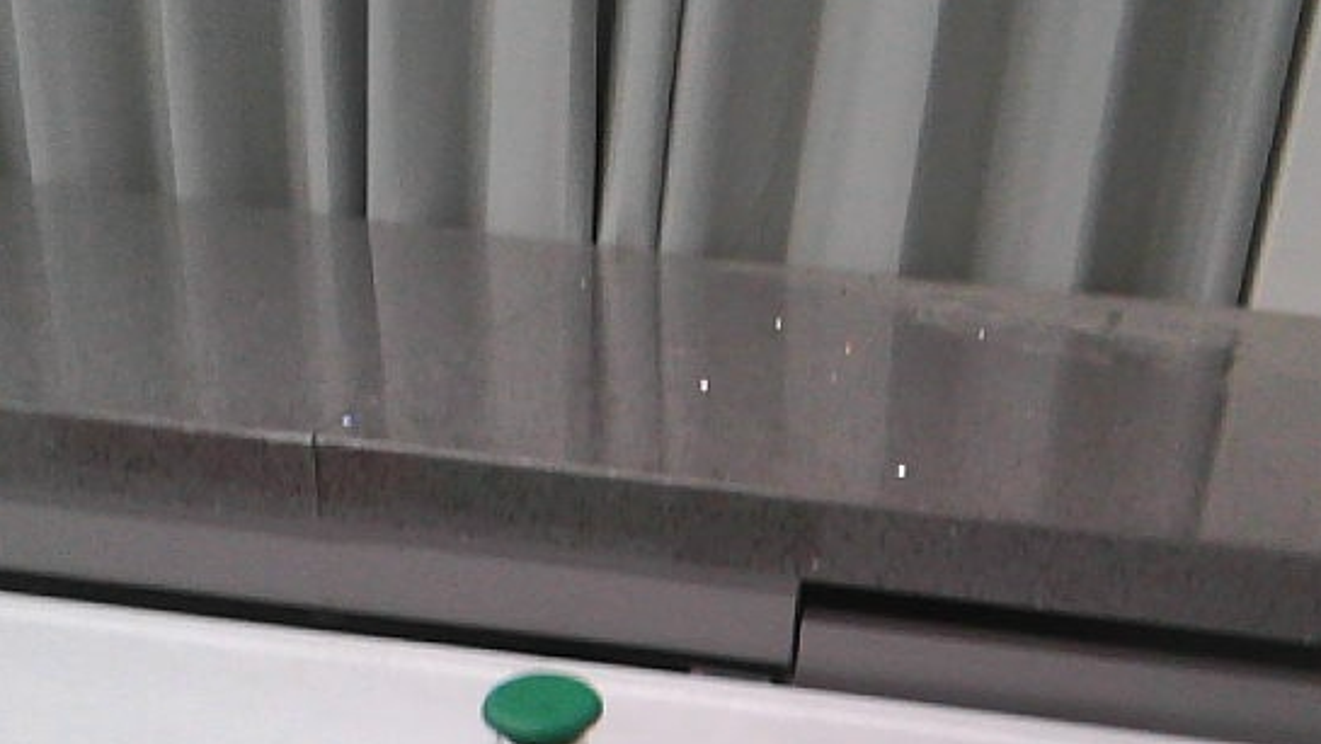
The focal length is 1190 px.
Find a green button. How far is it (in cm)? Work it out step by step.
Location: (539, 711)
Edges: (483, 711), (602, 711)
Size in pixels = 602 − 483 = 119 px
True size ≈ 3.7 cm
Distance = focal length × true size ÷ size in pixels = 1190 × 3.7 ÷ 119 = 37.0 cm
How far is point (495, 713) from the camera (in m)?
0.38
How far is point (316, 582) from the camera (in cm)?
57.3
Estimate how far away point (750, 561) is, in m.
0.53
